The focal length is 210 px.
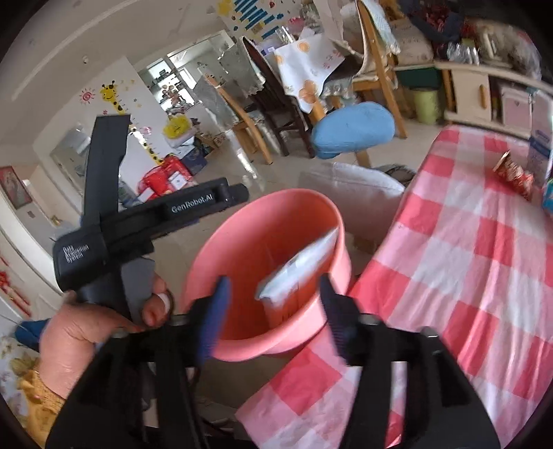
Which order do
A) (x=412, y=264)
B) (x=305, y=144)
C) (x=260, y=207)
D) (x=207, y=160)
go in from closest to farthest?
(x=412, y=264), (x=260, y=207), (x=305, y=144), (x=207, y=160)

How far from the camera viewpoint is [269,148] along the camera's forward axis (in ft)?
5.917

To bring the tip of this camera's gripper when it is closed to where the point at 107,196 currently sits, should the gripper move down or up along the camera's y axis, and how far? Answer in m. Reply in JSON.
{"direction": "up", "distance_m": 0.054}

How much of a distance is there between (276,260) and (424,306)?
238 millimetres

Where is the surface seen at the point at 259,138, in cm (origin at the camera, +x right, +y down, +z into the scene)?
(-10.4, -66.6, 153.2)

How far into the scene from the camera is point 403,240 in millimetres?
201

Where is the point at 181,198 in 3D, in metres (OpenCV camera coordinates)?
(-0.054, -0.016, 0.116)

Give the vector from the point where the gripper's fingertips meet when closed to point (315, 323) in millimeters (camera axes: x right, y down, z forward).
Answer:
(36, 51, 40)

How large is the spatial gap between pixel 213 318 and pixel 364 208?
0.907 feet

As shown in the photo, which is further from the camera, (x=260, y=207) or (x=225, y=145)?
(x=225, y=145)

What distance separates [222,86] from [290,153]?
0.765m

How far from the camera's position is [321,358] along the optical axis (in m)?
0.162

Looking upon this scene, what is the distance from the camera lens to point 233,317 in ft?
0.914

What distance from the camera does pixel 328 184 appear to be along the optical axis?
0.339 metres

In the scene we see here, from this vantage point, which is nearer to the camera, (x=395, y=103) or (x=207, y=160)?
(x=395, y=103)

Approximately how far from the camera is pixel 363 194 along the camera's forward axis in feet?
0.951

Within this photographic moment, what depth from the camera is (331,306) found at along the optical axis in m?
0.087

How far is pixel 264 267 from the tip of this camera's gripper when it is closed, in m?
0.215

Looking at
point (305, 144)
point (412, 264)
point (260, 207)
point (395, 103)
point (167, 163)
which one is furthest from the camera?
point (167, 163)

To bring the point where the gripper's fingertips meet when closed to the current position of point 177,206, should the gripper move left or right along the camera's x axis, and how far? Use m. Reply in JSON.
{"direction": "left", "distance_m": 0.057}

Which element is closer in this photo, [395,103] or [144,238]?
[144,238]

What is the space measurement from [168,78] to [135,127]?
59.56 inches

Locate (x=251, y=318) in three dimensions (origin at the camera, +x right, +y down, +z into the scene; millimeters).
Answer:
(-34, 144, 302)

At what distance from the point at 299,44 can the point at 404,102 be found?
2.797 feet

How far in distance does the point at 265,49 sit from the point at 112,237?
132.7 cm

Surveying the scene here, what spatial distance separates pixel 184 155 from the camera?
2.642 meters

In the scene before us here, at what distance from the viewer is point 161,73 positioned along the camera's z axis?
280.7 cm
